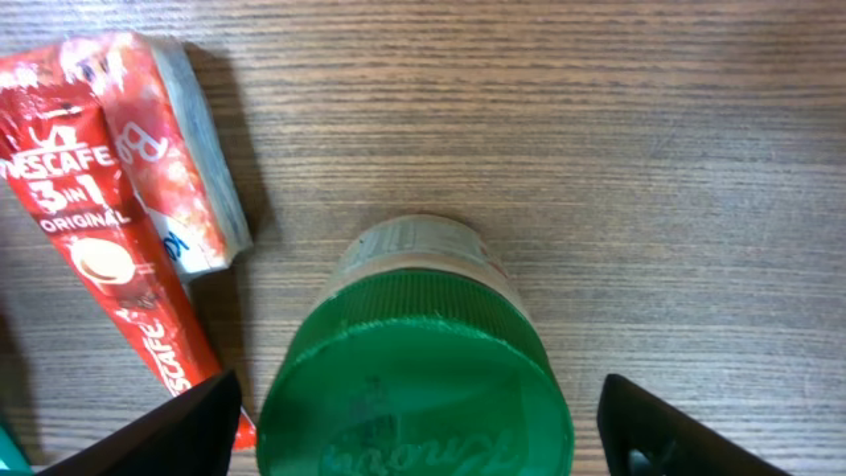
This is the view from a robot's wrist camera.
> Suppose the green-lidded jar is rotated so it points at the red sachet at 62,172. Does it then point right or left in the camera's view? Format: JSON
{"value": "left"}
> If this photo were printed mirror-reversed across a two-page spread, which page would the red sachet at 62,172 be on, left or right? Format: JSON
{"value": "right"}
